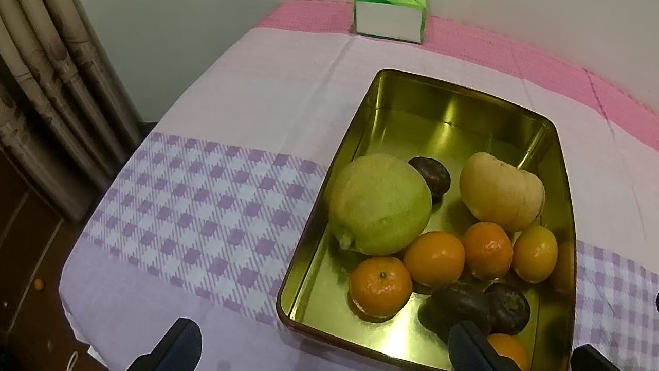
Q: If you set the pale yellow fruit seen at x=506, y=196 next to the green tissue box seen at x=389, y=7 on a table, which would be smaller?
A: pale yellow fruit
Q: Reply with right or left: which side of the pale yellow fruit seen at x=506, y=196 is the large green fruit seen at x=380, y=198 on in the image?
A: left
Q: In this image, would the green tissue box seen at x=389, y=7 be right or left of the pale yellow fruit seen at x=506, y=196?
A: left
